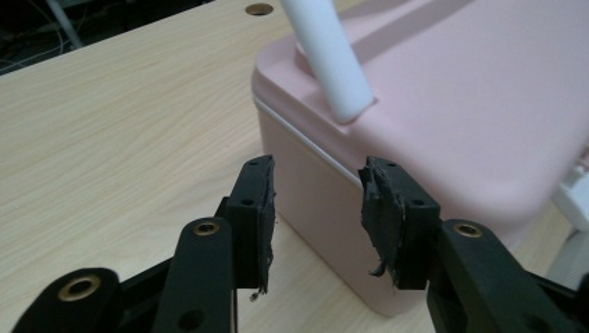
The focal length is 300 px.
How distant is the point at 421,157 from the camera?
5.02 inches

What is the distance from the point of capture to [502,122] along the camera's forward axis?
5.58 inches

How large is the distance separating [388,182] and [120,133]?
337 millimetres

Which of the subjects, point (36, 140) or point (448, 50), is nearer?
point (448, 50)

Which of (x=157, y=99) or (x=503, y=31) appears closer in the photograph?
(x=503, y=31)

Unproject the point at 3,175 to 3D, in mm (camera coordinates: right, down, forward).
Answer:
(-292, 9, 300)

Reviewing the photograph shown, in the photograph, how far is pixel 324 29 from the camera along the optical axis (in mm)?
129

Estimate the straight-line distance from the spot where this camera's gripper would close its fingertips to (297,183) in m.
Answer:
0.091

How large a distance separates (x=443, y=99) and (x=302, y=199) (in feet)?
0.356

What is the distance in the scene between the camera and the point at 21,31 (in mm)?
1608

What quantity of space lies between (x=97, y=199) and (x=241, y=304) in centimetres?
17.3

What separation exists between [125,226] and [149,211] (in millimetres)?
23

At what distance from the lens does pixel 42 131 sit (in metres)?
0.339

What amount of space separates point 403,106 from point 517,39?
10.6cm

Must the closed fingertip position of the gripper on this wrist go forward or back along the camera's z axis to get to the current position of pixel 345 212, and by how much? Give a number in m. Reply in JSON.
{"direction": "forward", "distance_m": 0.064}

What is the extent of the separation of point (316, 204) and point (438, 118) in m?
0.092

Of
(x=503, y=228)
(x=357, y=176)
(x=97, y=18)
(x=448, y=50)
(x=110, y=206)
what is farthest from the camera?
(x=97, y=18)

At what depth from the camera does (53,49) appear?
158.8cm

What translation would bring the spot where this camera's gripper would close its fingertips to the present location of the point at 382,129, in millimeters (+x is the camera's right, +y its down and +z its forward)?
(31, -24, 24)

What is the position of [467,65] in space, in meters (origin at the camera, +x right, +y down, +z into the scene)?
(0.096, -0.056, 0.167)

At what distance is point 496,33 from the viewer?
187 mm

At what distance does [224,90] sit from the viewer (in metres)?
0.384

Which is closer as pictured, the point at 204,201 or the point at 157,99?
the point at 204,201

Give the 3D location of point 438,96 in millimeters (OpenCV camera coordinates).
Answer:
(72, -35, 151)

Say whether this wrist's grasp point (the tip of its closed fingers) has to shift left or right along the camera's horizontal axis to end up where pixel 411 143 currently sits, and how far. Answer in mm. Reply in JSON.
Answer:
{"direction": "right", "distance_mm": 41}

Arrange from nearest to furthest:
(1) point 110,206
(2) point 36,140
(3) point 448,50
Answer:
(3) point 448,50
(1) point 110,206
(2) point 36,140

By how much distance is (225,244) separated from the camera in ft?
0.214
